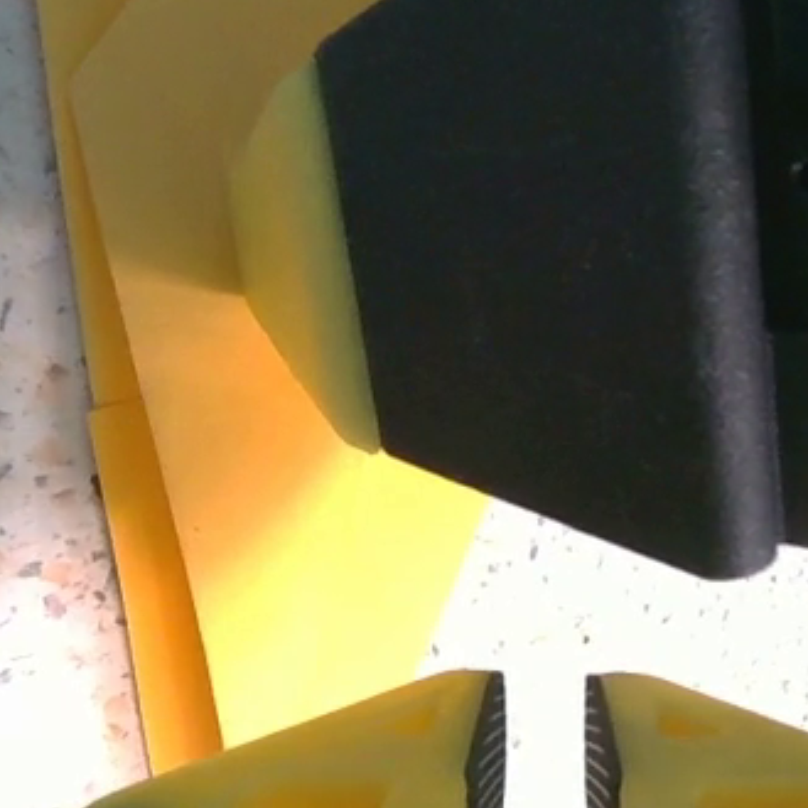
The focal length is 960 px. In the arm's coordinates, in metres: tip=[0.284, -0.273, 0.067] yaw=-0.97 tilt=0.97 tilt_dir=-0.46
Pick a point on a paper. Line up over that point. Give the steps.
Paper: pixel (239, 391)
Where the gripper would land: (220, 602)
Error right in the image ≈ 0.003 m
Error up in the image ≈ 0.029 m
Image right, in the arm's axes = (cos(yaw), sin(yaw)) = (cos(-0.97), sin(-0.97)) = (0.565, -0.825)
Image up, in the arm's axes = (-sin(yaw), cos(yaw)) = (0.825, 0.565)
Move = error right * image right + error up * image up = 0.003 * (0.565, -0.825) + 0.029 * (0.825, 0.565) = (0.026, 0.014) m
Target = tip + move = (0.284, -0.273) + (0.026, 0.014) = (0.310, -0.259) m
Distance to move = sqrt(0.026^2 + 0.014^2) = 0.030 m
Already lined up (within 0.02 m)? 0.030 >= 0.02, so no
